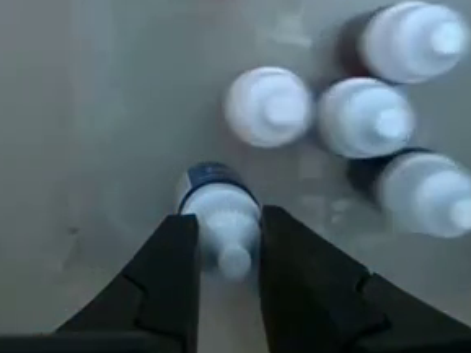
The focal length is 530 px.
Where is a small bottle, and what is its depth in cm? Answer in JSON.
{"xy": [268, 101], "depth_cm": 10.9}
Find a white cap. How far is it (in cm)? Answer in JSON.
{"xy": [418, 38], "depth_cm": 10.9}
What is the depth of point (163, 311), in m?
0.063
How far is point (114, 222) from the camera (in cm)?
14.9
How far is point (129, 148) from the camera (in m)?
0.148
